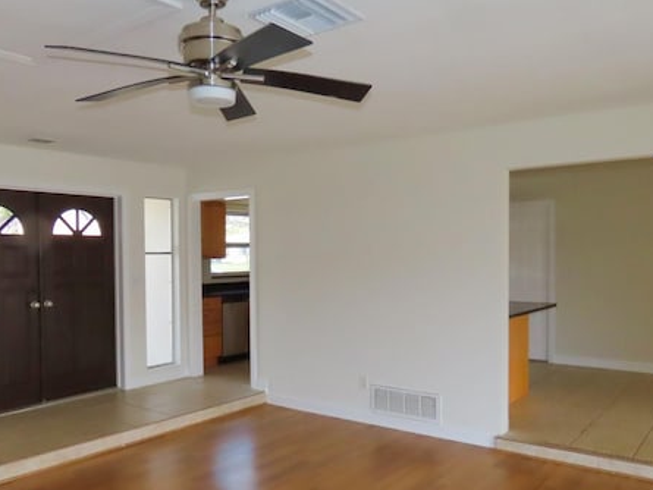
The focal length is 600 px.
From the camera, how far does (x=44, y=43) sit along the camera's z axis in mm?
2543

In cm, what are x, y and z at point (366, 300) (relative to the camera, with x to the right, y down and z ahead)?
(33, 47, 510)

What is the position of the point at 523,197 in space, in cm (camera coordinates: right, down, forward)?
(235, -56, 735)

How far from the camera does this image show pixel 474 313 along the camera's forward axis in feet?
14.9

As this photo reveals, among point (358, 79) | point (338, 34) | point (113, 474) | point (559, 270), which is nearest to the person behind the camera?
point (338, 34)

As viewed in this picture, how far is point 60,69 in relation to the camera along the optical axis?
9.52ft

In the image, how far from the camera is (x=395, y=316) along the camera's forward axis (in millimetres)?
4937

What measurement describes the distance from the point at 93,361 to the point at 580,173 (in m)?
5.57

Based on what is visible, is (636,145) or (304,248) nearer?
(636,145)

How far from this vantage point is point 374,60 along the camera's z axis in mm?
2866

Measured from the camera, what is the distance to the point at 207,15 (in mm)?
2234

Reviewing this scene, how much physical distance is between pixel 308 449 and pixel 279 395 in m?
1.29

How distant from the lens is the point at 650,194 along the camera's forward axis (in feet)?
21.6

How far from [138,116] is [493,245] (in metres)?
2.66

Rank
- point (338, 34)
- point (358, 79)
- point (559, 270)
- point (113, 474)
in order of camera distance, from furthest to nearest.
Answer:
point (559, 270) > point (113, 474) > point (358, 79) > point (338, 34)

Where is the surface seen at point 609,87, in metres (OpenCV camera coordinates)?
(1.57, -0.87, 3.46)

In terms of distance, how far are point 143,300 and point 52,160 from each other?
1.58 metres

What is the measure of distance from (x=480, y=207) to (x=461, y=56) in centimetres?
187

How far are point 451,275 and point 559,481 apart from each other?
5.33ft

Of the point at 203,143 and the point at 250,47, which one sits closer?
the point at 250,47

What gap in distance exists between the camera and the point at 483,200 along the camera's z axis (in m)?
4.52

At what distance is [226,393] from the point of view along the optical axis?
5588 mm

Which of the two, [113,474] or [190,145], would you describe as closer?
[113,474]
